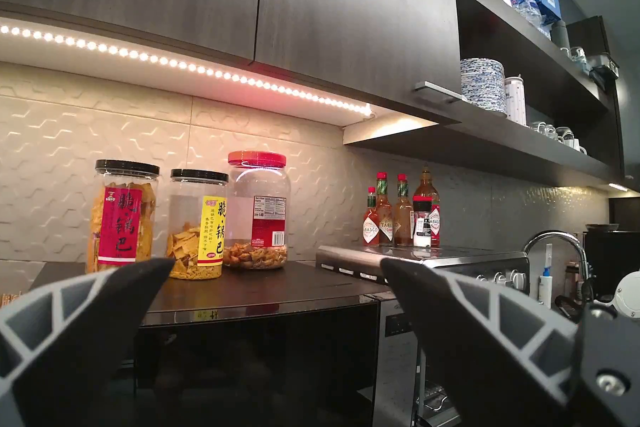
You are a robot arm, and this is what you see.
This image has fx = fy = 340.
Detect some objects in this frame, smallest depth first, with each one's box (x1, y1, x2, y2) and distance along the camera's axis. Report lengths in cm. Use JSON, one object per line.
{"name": "jar with red label", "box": [85, 159, 160, 273], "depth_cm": 48.1}
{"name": "jar with yellow label", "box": [165, 169, 229, 280], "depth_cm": 53.9}
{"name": "jar with red label", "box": [224, 151, 291, 270], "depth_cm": 65.6}
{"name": "hot sauce bottle", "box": [413, 167, 441, 248], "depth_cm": 77.5}
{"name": "hot sauce bottle", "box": [362, 187, 381, 245], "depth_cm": 77.6}
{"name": "hot sauce bottle", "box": [376, 172, 394, 246], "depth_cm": 80.9}
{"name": "hot sauce bottle", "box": [393, 173, 415, 246], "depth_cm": 81.2}
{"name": "stack of paper cups", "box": [505, 76, 527, 126], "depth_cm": 97.3}
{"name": "chrome faucet", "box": [524, 230, 594, 304], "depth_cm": 119.2}

